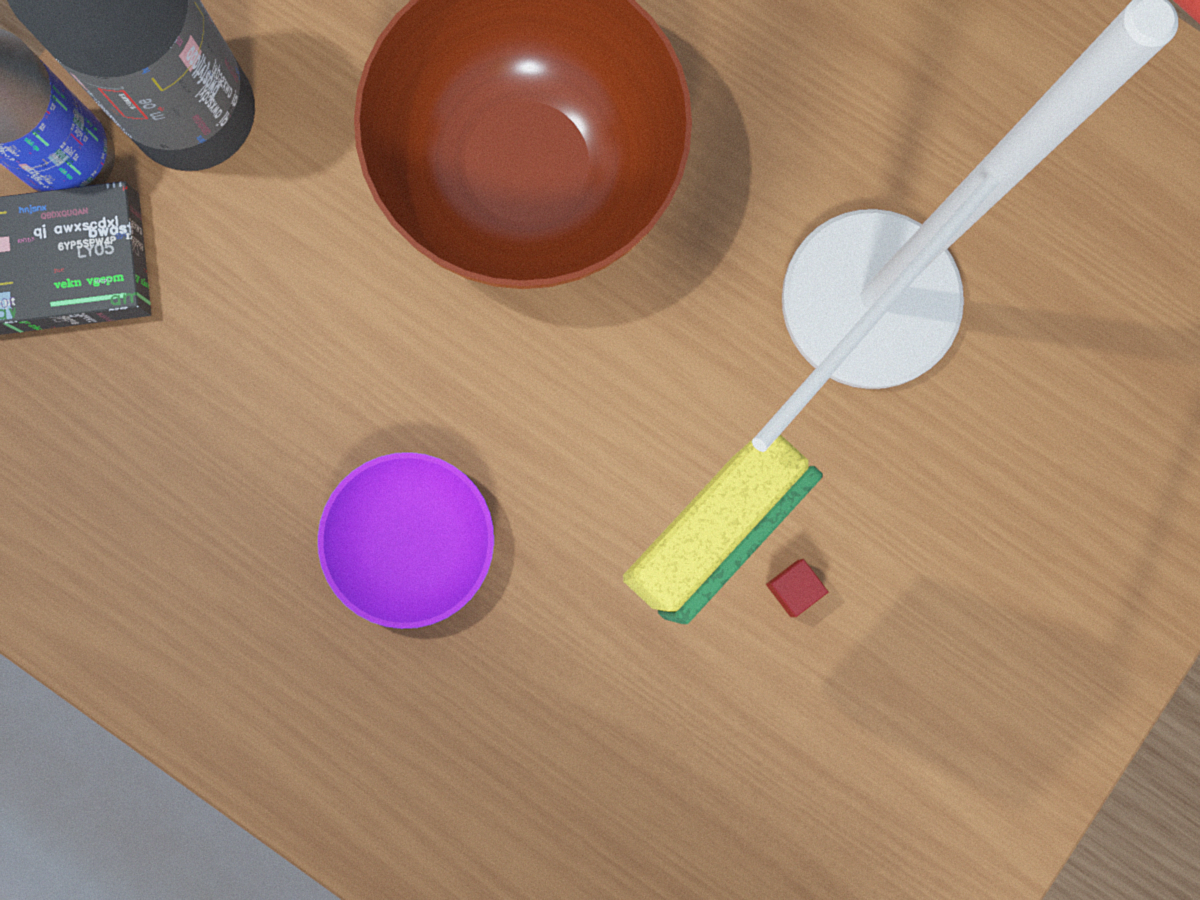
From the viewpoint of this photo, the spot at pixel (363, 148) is 766 millimeters away.
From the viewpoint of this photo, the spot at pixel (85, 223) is 803 millimeters away.
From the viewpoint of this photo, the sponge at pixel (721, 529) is 504 millimeters away.
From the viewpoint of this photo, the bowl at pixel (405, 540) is 811 millimeters away.
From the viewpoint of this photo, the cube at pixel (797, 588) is 794 millimeters away.
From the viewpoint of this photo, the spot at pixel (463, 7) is 799 millimeters away.
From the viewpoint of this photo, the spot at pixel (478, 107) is 838 millimeters away.
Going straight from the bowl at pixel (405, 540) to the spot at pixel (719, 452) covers 187 millimeters.
